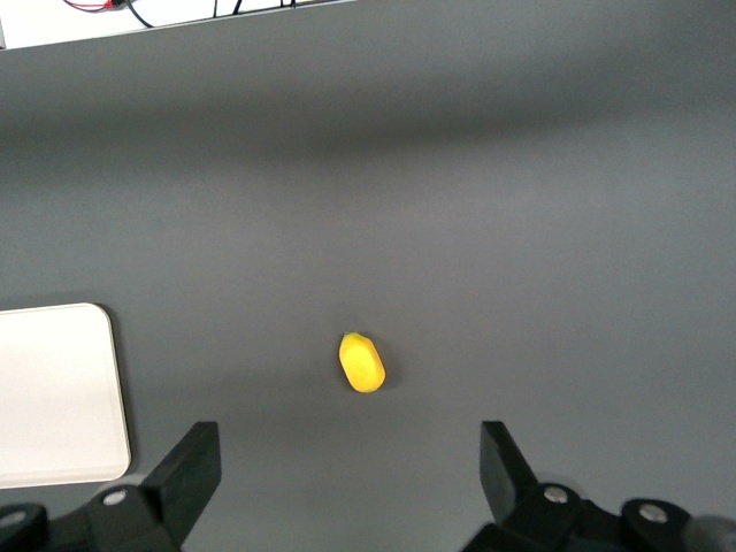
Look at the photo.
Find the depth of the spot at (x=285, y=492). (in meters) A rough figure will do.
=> 0.64 metres
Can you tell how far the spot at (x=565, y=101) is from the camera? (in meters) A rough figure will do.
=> 0.56 metres
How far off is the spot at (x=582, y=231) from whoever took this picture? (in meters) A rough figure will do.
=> 0.57 metres
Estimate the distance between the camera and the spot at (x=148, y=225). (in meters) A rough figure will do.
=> 0.61 metres
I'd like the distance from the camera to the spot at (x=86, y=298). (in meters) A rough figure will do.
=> 0.63 metres
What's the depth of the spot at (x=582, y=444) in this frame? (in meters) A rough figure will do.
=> 0.60 metres
